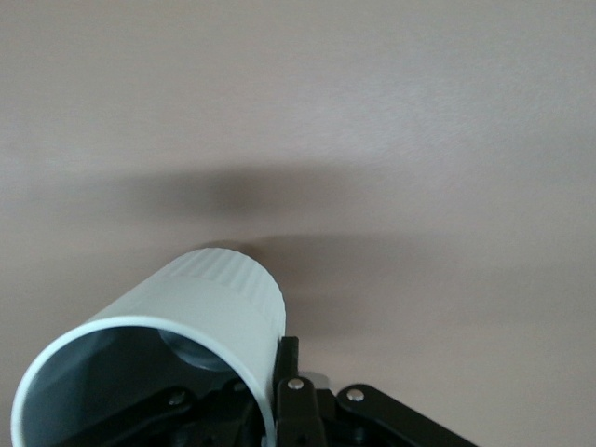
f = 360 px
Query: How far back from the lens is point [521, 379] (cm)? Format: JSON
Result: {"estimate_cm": 24.7}
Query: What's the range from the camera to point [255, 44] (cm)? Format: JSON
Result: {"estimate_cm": 21.1}
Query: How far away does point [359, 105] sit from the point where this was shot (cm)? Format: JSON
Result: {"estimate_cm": 21.6}
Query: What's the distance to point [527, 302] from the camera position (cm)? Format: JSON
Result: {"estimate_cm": 23.6}
